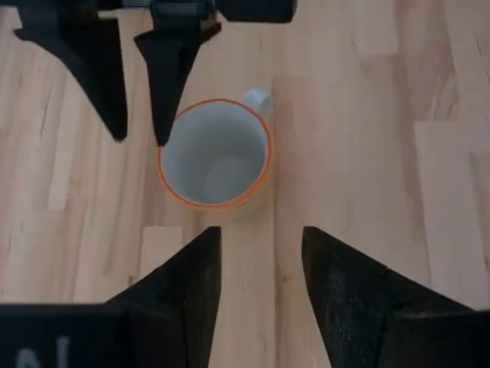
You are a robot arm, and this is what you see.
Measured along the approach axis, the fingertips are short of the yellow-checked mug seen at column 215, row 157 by 0.220 meters.
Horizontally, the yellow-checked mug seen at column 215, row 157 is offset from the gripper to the left.
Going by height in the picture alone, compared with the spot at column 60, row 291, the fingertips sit higher.
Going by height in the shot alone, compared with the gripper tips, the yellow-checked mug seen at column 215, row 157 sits higher.
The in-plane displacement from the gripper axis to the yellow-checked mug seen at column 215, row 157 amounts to 0.032 meters to the left and 0.029 meters down.
